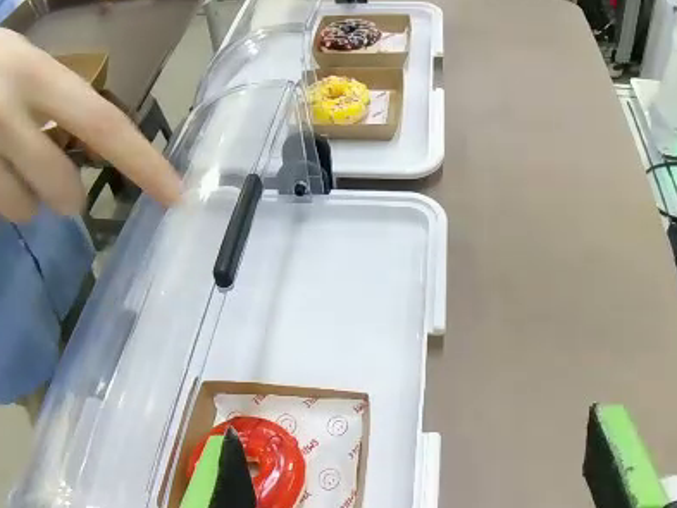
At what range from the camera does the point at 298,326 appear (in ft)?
1.90

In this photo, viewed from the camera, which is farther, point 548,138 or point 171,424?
point 548,138

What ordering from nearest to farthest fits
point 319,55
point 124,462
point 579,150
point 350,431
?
1. point 124,462
2. point 350,431
3. point 579,150
4. point 319,55

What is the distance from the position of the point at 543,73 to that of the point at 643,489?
0.86 m

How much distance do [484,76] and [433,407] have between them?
53.4 centimetres

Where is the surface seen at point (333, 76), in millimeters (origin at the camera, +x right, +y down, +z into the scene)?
(-8, -246, 845)

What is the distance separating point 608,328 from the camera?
55.5 centimetres

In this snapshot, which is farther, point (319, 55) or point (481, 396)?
point (319, 55)

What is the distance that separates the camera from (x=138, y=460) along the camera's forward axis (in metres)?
0.30

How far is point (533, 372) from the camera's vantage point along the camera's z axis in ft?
1.74

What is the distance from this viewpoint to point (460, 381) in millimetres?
530

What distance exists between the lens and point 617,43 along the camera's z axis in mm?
2342

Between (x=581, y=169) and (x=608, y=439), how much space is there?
25.92 inches

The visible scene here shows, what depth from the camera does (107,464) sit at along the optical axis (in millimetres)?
307

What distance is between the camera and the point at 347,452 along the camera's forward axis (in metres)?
0.48

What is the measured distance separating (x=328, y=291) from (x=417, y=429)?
0.18 metres

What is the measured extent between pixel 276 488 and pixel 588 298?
349 mm

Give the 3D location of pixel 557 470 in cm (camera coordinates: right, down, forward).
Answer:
(17.6, 17.6, 46.5)

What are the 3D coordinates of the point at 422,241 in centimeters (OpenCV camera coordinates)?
(8.6, -1.2, 63.5)

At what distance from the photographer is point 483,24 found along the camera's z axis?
0.97 m

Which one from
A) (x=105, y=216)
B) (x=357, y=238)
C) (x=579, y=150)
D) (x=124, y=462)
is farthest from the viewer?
(x=105, y=216)

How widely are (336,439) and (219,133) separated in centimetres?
26.2

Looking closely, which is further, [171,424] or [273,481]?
[273,481]
